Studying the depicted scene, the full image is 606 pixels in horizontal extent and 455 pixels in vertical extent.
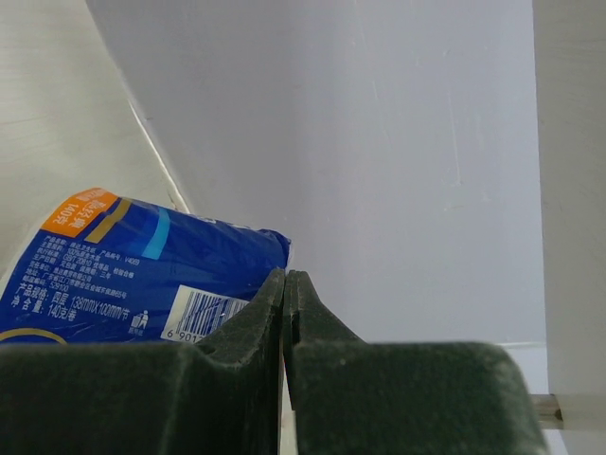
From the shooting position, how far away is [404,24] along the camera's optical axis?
29.2 cm

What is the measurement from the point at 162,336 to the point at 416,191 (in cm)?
30.4

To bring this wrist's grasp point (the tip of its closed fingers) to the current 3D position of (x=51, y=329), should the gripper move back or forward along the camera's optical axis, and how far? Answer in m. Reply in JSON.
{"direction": "back", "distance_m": 0.031}

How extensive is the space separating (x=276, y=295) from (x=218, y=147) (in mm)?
291

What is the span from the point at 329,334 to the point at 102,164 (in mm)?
226

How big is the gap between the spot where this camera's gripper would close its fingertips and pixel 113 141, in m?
0.186

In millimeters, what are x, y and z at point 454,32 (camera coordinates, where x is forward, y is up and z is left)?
(291, 155, -118)

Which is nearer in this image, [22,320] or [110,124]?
[22,320]

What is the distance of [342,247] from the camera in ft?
1.389

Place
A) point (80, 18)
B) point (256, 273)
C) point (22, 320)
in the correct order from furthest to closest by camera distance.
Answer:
point (80, 18)
point (256, 273)
point (22, 320)

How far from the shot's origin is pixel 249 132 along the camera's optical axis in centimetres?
35.9

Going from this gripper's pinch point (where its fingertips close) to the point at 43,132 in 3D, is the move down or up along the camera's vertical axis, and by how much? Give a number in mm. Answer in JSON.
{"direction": "up", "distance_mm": 73}

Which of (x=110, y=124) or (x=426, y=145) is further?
(x=426, y=145)

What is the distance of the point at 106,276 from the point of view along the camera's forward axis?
12.8 cm

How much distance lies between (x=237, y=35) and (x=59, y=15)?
13.0 centimetres

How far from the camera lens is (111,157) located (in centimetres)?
25.5

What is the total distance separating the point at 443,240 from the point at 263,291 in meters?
0.333

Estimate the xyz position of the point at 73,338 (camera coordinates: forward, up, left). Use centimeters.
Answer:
(11.9, -3.5, 7.5)

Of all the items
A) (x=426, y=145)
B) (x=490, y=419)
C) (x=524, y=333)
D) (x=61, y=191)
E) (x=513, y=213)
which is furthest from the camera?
(x=524, y=333)

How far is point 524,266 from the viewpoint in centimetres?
40.9

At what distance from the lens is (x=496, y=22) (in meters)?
0.283

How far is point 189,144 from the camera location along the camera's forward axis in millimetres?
376

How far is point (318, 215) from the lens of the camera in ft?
1.321

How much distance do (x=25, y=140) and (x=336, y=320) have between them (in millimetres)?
204

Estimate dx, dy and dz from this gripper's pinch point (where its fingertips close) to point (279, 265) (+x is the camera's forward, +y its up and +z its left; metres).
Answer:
(0.003, 0.003, 0.003)

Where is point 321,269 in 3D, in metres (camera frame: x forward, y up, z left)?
(0.443, -0.048, -0.020)

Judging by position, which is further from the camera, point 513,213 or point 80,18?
point 513,213
